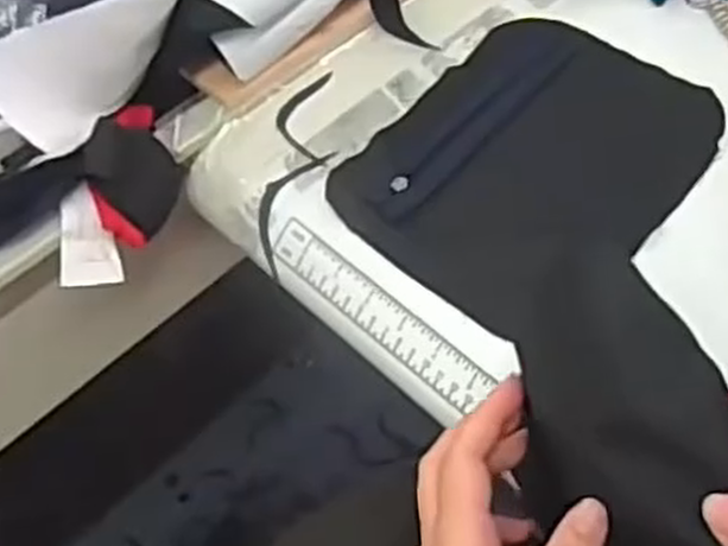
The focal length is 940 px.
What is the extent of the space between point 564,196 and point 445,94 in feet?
0.36

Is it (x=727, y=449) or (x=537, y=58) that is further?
(x=537, y=58)

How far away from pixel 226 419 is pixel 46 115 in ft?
2.58

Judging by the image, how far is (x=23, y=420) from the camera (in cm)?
66.9

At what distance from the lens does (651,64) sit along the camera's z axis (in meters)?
0.57

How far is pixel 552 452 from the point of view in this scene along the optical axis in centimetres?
41.2

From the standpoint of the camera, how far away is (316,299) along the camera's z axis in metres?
0.55

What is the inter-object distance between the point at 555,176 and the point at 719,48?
150mm

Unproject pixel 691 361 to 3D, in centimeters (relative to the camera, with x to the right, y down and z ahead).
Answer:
(12.3, 3.4, 34.8)

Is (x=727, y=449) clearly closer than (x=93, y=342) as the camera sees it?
Yes

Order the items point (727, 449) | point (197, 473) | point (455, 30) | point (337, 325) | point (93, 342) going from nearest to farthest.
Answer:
point (727, 449) → point (337, 325) → point (455, 30) → point (93, 342) → point (197, 473)

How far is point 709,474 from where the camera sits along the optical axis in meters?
0.33

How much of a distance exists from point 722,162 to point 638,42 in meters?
0.11

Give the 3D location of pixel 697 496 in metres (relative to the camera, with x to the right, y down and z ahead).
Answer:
(0.117, 0.078, 0.331)

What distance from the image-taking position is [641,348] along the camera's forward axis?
35.5 centimetres

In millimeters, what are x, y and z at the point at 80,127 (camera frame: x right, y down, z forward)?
(-164, -87, 578)

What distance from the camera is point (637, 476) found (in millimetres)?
357

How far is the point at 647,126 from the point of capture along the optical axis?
21.29 inches

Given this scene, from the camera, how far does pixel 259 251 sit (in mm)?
572

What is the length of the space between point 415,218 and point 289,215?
2.99 inches

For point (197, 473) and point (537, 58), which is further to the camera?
point (197, 473)

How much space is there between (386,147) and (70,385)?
0.27 meters

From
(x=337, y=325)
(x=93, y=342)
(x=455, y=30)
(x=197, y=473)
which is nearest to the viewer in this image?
(x=337, y=325)
